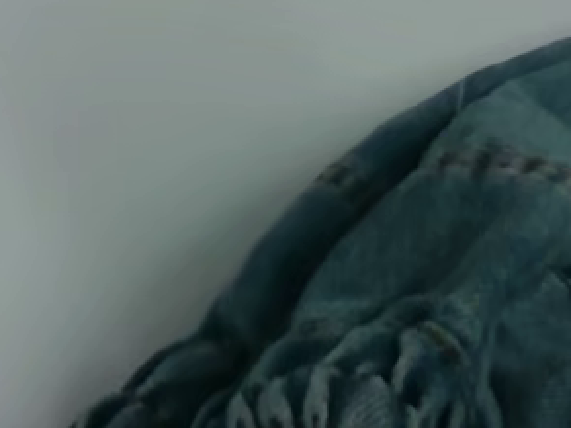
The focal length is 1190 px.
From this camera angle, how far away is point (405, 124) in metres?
0.30

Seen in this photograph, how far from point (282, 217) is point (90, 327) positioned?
0.05 m

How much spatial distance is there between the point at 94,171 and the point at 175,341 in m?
0.05

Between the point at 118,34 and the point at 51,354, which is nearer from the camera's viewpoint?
the point at 51,354

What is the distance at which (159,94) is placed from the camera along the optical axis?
0.30 metres

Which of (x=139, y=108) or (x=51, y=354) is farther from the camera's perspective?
(x=139, y=108)

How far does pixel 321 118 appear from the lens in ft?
1.00

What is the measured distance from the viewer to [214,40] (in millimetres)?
313

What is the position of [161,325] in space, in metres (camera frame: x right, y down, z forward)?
(-0.027, 0.024, 0.258)

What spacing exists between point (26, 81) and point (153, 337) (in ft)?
0.25

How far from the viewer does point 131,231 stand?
0.27m

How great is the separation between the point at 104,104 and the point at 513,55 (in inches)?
4.69

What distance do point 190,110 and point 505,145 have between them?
0.08m

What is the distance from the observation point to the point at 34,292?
0.25m

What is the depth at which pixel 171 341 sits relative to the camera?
0.836ft

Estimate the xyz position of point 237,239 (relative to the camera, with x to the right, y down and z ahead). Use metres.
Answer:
(-0.011, 0.006, 0.276)

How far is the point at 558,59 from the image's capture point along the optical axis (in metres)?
0.34

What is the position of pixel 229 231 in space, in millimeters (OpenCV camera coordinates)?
(-13, 4, 276)

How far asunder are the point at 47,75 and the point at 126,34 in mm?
26

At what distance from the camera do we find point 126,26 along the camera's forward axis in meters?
0.31
